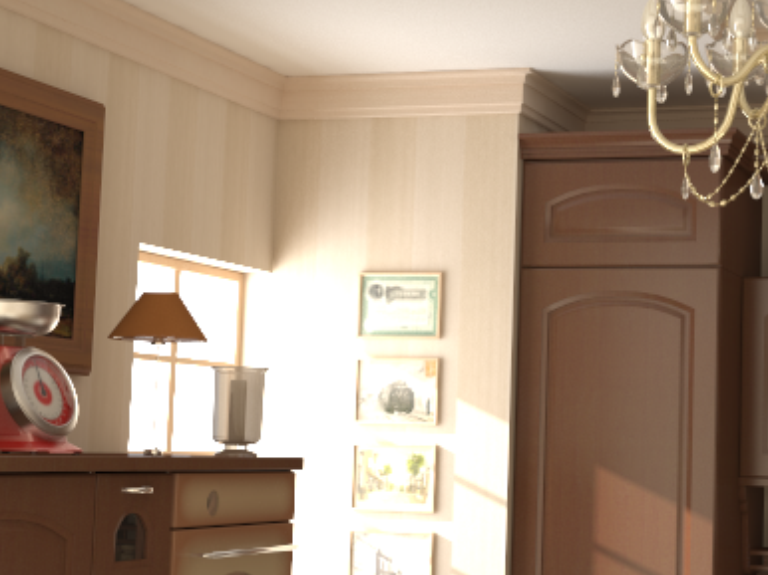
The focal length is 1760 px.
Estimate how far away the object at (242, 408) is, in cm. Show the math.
Edge pixels: (239, 365), (239, 450)
True size ≈ 21.0 cm
Size in the image = 450 - 365 = 85 px
Depth = focal length · true size / size in the image = 1760 · 21.0 / 85 = 434.8 cm
